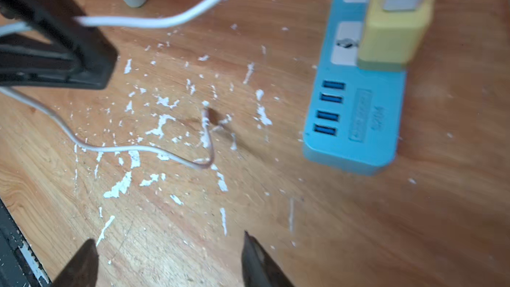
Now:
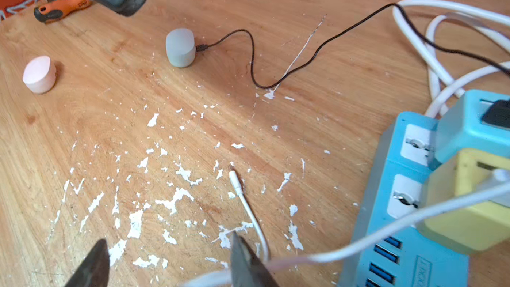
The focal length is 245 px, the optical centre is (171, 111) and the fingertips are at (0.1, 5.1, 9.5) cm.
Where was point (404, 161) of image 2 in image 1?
[347, 6]
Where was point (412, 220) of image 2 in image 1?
[353, 59]
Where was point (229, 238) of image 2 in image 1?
[209, 138]
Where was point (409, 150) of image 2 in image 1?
out of view
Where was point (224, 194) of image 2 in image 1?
[199, 105]
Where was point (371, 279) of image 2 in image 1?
[319, 124]
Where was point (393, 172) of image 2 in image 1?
[336, 21]
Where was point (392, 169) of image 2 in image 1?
[336, 19]
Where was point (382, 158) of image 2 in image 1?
[328, 12]
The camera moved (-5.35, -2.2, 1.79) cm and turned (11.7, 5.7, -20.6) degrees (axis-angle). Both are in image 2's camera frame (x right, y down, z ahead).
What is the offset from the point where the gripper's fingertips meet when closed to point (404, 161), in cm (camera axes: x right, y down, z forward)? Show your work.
Match in image 1: (347, 6)
Lens distortion: small
With the camera's turn undone = (347, 6) rotated by (-11.7, -5.7, 20.6) degrees = (321, 121)
Disparity in x = 321 - 404 = -83 px
Pixels from centre = 321 - 171 = 150 px
Depth = (focal length × move right - pixels from centre × move ahead) / disparity = (245 × (-5.35) - 150 × 1.79) / (-83) = (-1310.75 - 268.5) / (-83) = -1579.25 / (-83) = 19.0 cm
Right of the camera ≈ 18.2 cm
Down from the camera ≈ 3.6 cm
From the fingertips = (right, down, depth) - fingertips = (18.2, 3.6, 19.0) - (0.1, 5.1, 9.5) = (18.1, -1.5, 9.5) cm
Between the fingers? no
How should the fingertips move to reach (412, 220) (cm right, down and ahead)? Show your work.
Match in image 1: (353, 59)
Lens distortion: small
With the camera's turn undone = (353, 59) rotated by (-11.7, -5.7, 20.6) degrees = (316, 169)
Disparity in x = 316 - 412 = -96 px
Pixels from centre = 316 - 171 = 145 px
Depth = (focal length × move right - pixels from centre × move ahead) / disparity = (245 × (-5.35) - 145 × 1.79) / (-96) = (-1310.75 - 259.55) / (-96) = -1570.3 / (-96) = 16.4 cm
Right of the camera ≈ 16.2 cm
Down from the camera ≈ 6.8 cm
From the fingertips = (right, down, depth) - fingertips = (16.2, 6.8, 16.4) - (0.1, 5.1, 9.5) = (16.1, 1.7, 6.9) cm
Between the fingers? no
